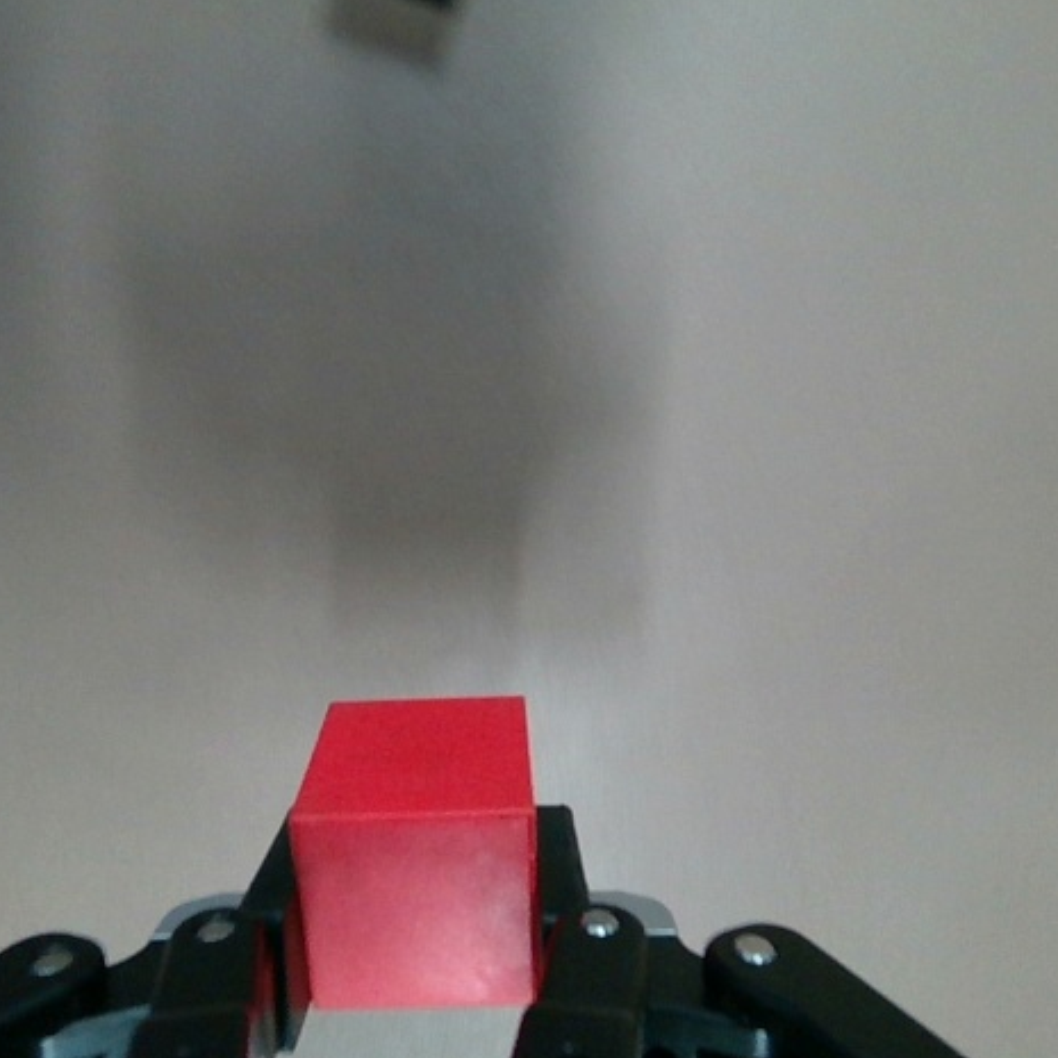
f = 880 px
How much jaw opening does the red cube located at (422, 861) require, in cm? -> 3.5 centimetres
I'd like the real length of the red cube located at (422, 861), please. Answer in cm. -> 5.0 centimetres
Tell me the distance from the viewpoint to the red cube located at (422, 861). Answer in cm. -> 12.7 centimetres
